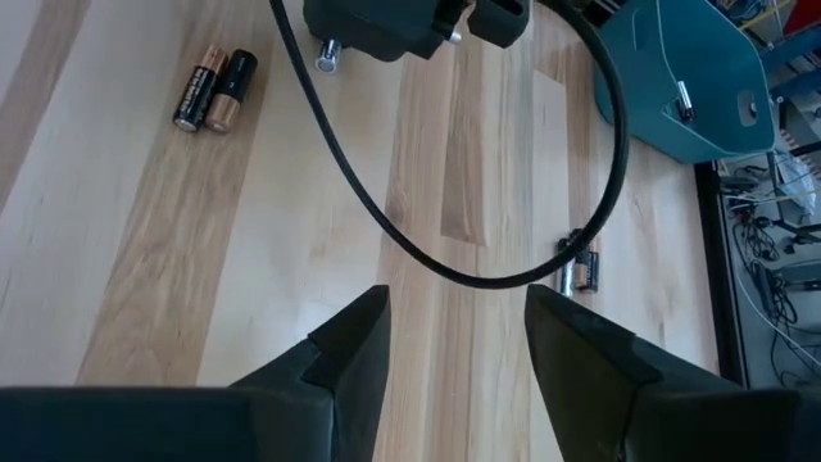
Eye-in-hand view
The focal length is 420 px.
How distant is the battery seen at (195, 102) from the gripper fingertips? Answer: 0.185 m from the fingertips.
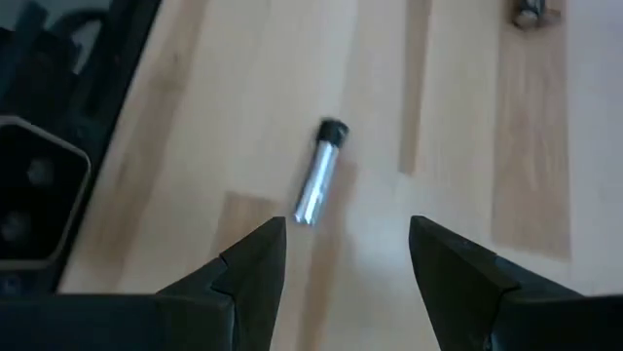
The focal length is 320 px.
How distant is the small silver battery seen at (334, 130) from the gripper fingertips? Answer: 0.057 m from the fingertips.
